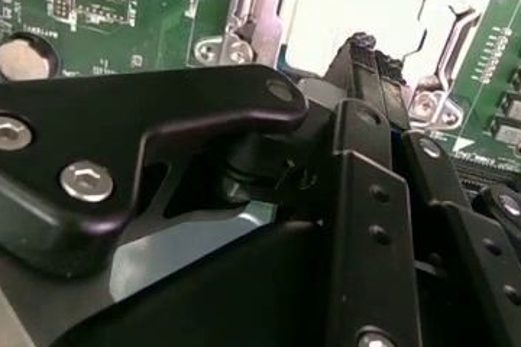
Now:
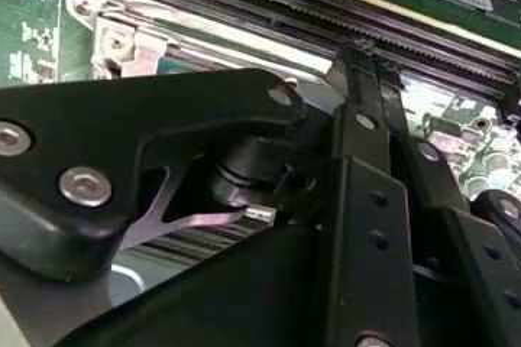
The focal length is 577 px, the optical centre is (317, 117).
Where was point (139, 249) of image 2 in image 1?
hidden
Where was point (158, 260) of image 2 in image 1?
hidden
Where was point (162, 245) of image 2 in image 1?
hidden
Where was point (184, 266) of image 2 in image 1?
hidden
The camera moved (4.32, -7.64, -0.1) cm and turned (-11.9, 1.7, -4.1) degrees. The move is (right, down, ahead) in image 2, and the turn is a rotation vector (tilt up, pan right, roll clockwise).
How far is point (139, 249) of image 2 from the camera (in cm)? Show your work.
In image 1: hidden, so can't triangulate
Depth by eye ≈ 23.5 cm
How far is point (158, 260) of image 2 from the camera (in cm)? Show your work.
In image 1: hidden, so can't triangulate
Depth by eye ≈ 23.8 cm
